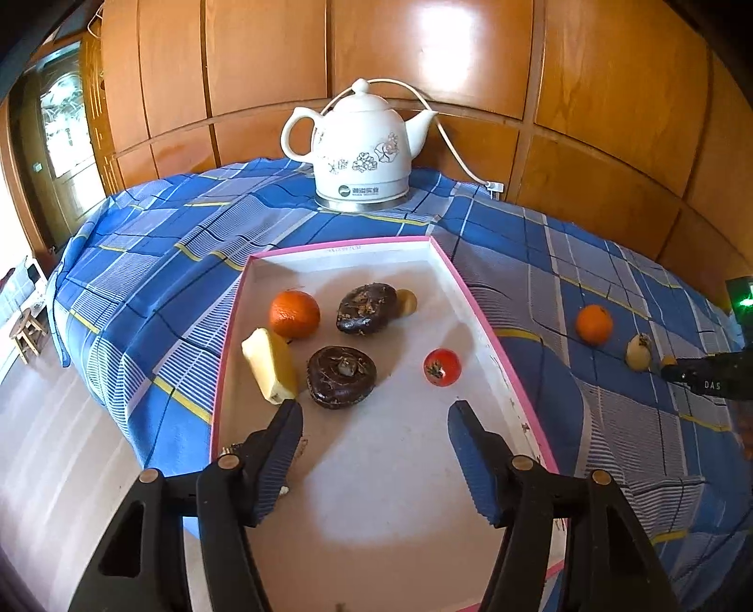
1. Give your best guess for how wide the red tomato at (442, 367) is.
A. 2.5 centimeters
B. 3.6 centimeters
A
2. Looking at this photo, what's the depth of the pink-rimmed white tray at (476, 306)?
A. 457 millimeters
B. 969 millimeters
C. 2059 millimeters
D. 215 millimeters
D
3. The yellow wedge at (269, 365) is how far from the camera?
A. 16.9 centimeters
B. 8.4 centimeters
A
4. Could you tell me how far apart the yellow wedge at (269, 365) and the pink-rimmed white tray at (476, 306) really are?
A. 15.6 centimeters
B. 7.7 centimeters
A
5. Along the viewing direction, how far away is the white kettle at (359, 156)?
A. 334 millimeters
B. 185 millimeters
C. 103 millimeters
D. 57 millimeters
A
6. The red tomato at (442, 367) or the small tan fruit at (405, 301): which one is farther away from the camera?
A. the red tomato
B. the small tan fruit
B
